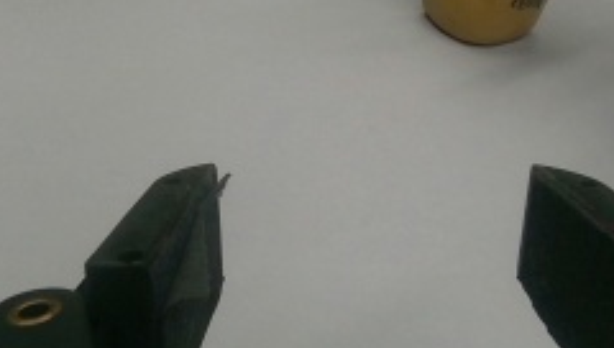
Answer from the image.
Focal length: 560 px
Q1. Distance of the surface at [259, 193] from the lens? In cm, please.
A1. 24.4 cm.

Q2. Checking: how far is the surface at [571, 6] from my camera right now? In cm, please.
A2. 44.7 cm.

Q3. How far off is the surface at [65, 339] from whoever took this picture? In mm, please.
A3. 62 mm.

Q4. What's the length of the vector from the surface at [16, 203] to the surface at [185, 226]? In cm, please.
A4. 17.0 cm.

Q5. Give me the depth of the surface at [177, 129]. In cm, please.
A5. 26.8 cm.

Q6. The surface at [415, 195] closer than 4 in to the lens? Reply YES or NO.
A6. NO.

